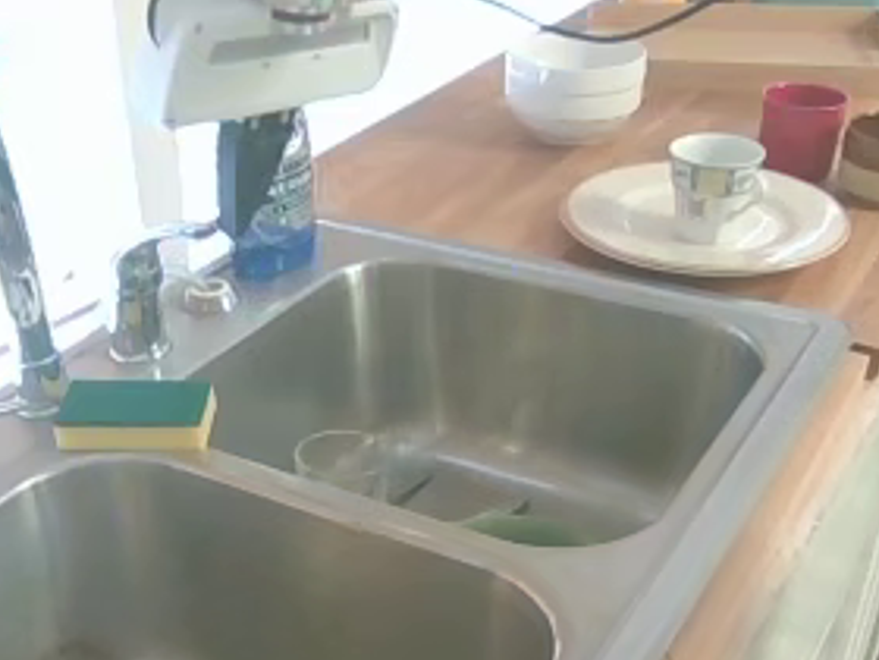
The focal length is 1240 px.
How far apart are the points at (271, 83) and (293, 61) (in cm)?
2.1
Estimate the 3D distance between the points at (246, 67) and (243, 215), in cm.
11.7
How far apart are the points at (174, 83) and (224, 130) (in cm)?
9.3
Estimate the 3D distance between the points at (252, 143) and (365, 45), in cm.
10.3
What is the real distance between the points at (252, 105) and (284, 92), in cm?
2.6
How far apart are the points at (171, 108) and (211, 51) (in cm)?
4.2
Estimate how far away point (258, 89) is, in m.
0.783
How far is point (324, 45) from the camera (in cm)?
80.5
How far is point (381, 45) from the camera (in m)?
0.843
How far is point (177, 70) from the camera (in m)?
0.723
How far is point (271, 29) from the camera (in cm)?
76.4
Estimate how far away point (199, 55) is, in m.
0.729
